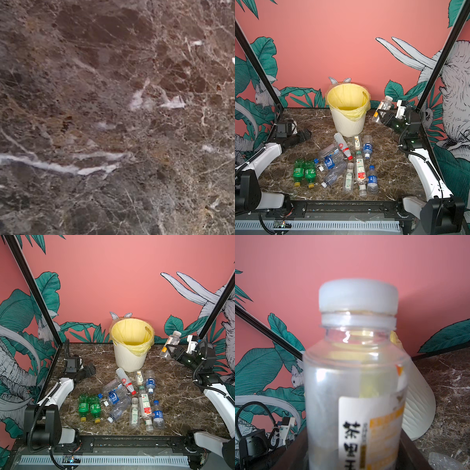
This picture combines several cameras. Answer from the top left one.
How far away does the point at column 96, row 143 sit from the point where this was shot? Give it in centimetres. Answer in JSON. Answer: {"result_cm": 23}
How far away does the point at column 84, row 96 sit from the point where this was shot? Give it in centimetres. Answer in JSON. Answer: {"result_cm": 23}
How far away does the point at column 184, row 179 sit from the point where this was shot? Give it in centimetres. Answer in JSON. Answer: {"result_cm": 23}
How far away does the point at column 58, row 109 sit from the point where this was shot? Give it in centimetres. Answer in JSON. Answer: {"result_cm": 23}
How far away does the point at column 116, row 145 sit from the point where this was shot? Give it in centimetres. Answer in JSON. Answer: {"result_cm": 23}
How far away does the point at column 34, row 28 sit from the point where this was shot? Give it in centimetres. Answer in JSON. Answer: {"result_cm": 24}
